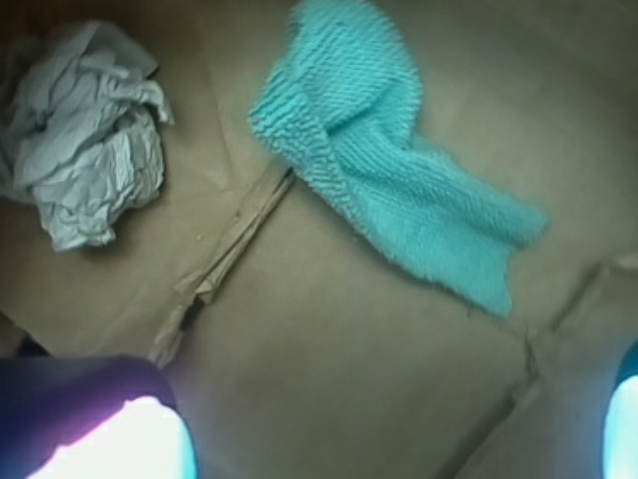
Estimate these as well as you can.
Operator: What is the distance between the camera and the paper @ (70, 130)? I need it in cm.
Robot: Maybe 15.6 centimetres.
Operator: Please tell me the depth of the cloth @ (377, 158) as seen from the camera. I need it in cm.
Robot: The camera is 15.5 centimetres from the cloth @ (377, 158).
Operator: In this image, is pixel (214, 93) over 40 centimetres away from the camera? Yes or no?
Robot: no
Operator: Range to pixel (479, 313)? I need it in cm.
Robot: 18.7 centimetres.
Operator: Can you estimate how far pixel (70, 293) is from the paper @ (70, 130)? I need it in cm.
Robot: Estimated: 6.2 centimetres.
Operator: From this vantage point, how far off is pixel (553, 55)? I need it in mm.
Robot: 169 millimetres, roughly.
